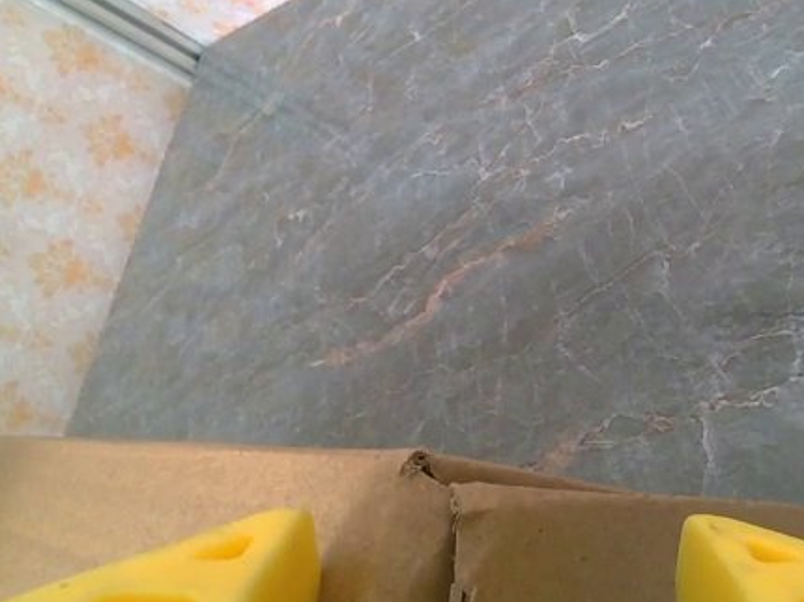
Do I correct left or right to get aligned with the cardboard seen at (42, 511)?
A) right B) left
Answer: B)
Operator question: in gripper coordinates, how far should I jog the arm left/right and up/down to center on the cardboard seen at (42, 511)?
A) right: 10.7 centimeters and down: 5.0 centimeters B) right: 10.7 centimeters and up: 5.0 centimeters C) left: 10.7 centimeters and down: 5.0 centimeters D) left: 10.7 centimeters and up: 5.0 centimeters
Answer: C)
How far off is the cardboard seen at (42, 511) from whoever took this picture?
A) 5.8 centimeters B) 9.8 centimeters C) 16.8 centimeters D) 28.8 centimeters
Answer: C)
